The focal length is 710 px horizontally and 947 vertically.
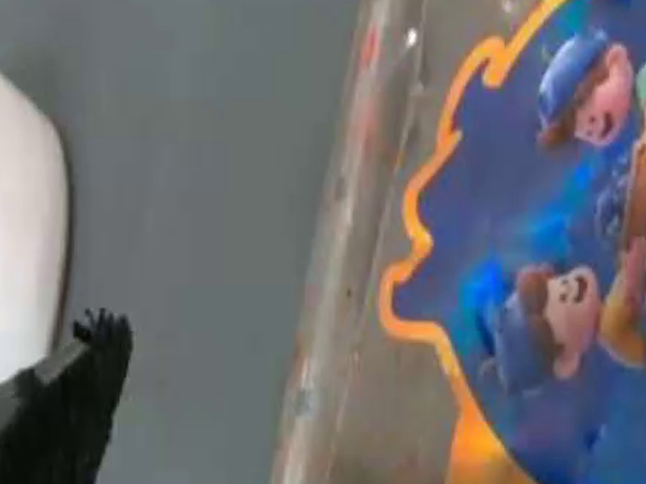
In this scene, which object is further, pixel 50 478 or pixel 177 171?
pixel 177 171

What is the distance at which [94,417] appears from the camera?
0.367ft

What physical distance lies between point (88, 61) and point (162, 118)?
82 mm

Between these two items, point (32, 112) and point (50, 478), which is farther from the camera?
point (32, 112)

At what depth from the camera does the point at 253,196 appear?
0.748 ft

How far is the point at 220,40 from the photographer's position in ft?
0.869

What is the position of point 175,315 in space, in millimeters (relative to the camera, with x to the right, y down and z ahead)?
(-50, 19, 243)

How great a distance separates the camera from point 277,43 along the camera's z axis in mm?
240

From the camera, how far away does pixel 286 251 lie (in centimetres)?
21.0

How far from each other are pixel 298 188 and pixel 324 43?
1.38 inches

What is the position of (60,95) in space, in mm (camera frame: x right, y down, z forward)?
(-126, -52, 356)

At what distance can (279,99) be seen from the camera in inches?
9.10

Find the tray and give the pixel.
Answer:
(600, 299)

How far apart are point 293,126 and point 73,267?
0.430 ft

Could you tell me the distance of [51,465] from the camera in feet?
0.324

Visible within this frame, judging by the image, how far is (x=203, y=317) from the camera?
0.759 ft

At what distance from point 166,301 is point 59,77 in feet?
0.513
